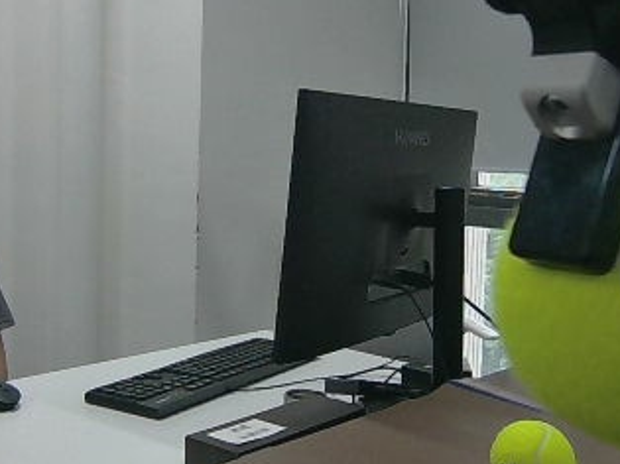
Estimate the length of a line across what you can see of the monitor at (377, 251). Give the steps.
True size ≈ 31.4 cm
Opposite edges: (369, 339), (392, 100)
Size in the image = √((392 − 369)² + (339 − 100)²) = 240 px
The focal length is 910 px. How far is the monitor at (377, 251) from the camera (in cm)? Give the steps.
Distance = focal length × true size ÷ size in the image = 910 × 31.4 ÷ 240 = 119.1 cm
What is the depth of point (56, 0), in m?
2.642
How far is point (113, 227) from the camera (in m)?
2.594
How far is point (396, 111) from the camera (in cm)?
119.7
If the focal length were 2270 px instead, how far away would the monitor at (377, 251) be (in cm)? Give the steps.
Distance = focal length × true size ÷ size in the image = 2270 × 31.4 ÷ 240 = 297.0 cm
